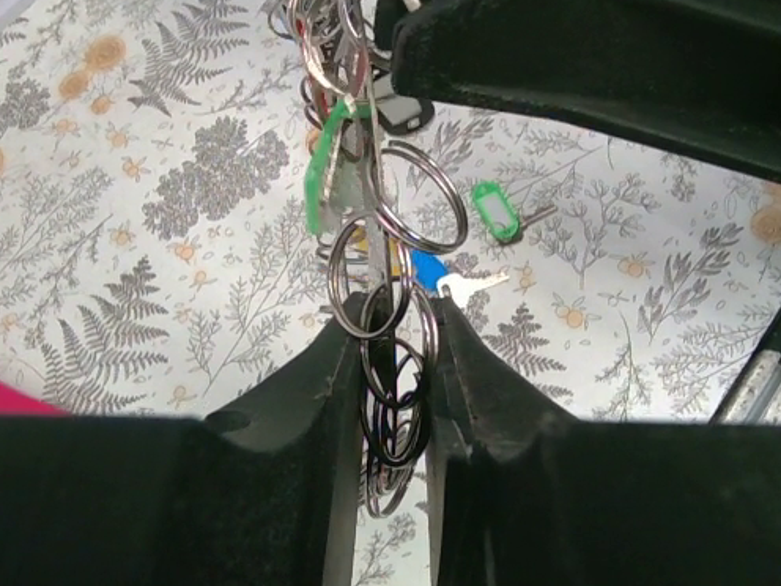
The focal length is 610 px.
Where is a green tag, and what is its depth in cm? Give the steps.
Position in the image: (498, 216)
Edge pixels: (478, 185), (513, 237)
Size in the image = sqrt((513 - 478)^2 + (237 - 185)^2) = 63 px
Actual size: about 5.0 cm
Distance = focal length * actual size / size in the image = 610 * 5.0 / 63 = 48.4 cm
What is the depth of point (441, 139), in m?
0.496
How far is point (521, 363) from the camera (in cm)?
42.8
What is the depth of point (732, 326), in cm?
42.1
